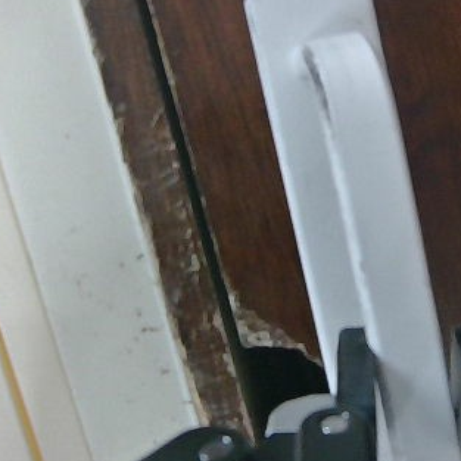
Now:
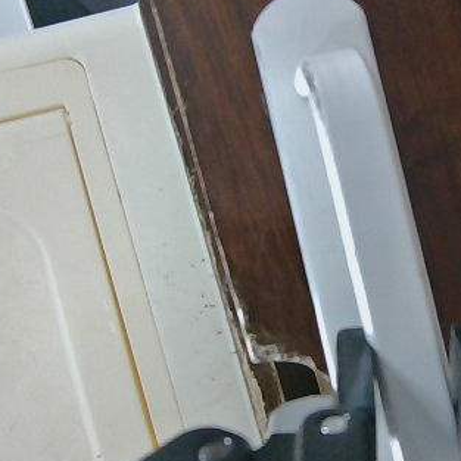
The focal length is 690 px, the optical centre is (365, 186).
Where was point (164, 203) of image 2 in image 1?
[72, 160]
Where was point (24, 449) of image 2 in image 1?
out of view
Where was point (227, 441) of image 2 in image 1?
on the gripper
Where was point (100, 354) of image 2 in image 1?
out of view
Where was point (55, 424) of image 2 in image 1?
out of view
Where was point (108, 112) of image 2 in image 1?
out of view
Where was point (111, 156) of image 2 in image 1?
out of view
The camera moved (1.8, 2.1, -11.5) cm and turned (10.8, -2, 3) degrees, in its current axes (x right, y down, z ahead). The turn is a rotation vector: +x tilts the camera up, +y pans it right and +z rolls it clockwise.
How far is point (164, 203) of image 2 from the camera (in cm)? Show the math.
Match in image 1: (72, 160)
Lens distortion: small
Without the rotation = (72, 160) rotated by (-10.8, 2, -3) degrees = (99, 305)
Shift in y = 305 − 203 = 102 px
Pixels from centre = 305 − 186 = 119 px
Depth = (focal length × move down − pixels from centre × move ahead) / shift = (690 × 2.1 − 119 × (-11.5)) / 102 = (1449 − (-1368.5)) / 102 = 2817.5 / 102 = 27.6 cm
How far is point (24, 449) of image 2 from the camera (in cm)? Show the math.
Match in image 1: out of view, so can't triangulate
Depth ≈ 26.2 cm
